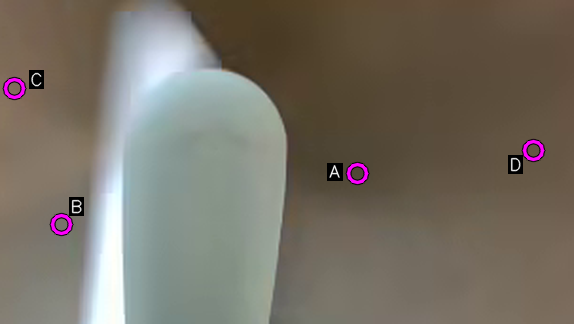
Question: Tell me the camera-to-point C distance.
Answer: about 0.195 m

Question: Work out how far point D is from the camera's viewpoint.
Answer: about 0.200 m

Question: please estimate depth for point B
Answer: about 0.192 m

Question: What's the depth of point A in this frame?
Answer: about 0.197 m

